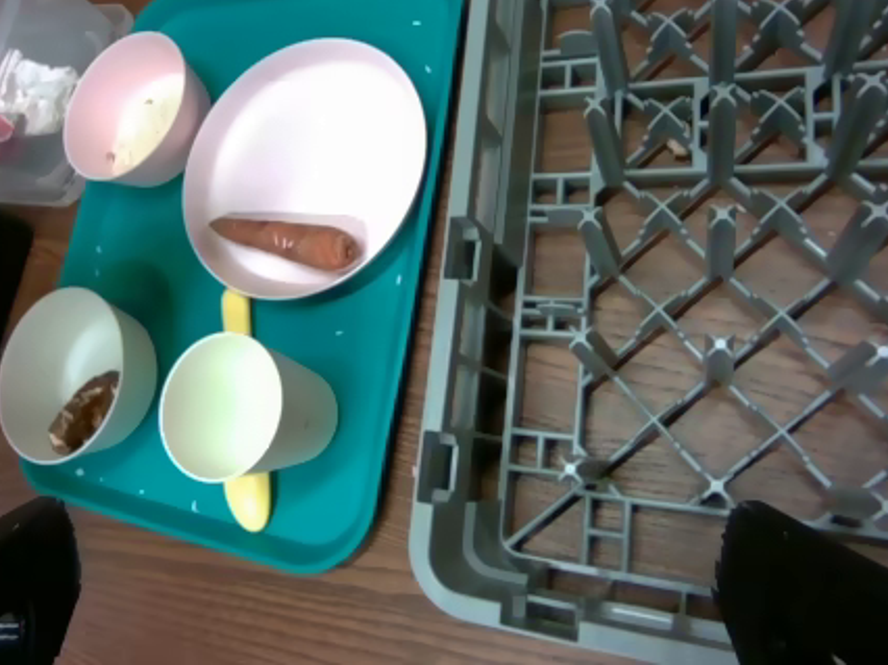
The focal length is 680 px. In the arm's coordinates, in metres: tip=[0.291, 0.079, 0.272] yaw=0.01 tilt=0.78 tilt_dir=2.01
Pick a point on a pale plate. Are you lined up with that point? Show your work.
Pale plate: pixel (307, 155)
Going straight down, the gripper lands at: (604, 491)
Gap right in the picture ≈ -0.186 m
Gap up in the picture ≈ 0.221 m
Picture right, in the arm's axes = (cos(yaw), sin(yaw)) = (cos(0.01), sin(0.01)) = (1.000, 0.010)
Picture up, in the arm's axes = (-sin(yaw), cos(yaw)) = (-0.010, 1.000)
Move = gap right · picture right + gap up · picture up = -0.186 · (1.000, 0.010) + 0.221 · (-0.010, 1.000) = (-0.188, 0.219) m
Goal = tip + move = (0.291, 0.079) + (-0.188, 0.219) = (0.103, 0.298) m
Length of the move = √((-0.188)² + 0.219²) = 0.289 m
Lined up (within 0.02 m)? 0.289 ≥ 0.02, so no
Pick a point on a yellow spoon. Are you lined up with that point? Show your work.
Yellow spoon: pixel (251, 501)
Going straight down, the gripper lands at: (604, 491)
Gap right in the picture ≈ -0.210 m
Gap up in the picture ≈ -0.010 m
Picture right, in the arm's axes = (cos(yaw), sin(yaw)) = (cos(0.01), sin(0.01)) = (1.000, 0.010)
Picture up, in the arm's axes = (-sin(yaw), cos(yaw)) = (-0.010, 1.000)
Move = gap right · picture right + gap up · picture up = -0.210 · (1.000, 0.010) + (-0.010) · (-0.010, 1.000) = (-0.210, -0.012) m
Goal = tip + move = (0.291, 0.079) + (-0.210, -0.012) = (0.081, 0.067) m
Length of the move = √((-0.210)² + (-0.012)²) = 0.210 m
Lined up (within 0.02 m)? 0.210 ≥ 0.02, so no
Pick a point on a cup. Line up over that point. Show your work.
Cup: pixel (247, 417)
Going straight down, the gripper lands at: (604, 491)
Gap right in the picture ≈ -0.178 m
Gap up in the picture ≈ 0.036 m
Picture right, in the arm's axes = (cos(yaw), sin(yaw)) = (cos(0.01), sin(0.01)) = (1.000, 0.010)
Picture up, in the arm's axes = (-sin(yaw), cos(yaw)) = (-0.010, 1.000)
Move = gap right · picture right + gap up · picture up = -0.178 · (1.000, 0.010) + 0.036 · (-0.010, 1.000) = (-0.178, 0.034) m
Goal = tip + move = (0.291, 0.079) + (-0.178, 0.034) = (0.113, 0.113) m
Length of the move = √((-0.178)² + 0.034²) = 0.181 m
Lined up before the move (within 0.02 m)? 0.181 ≥ 0.02, so no
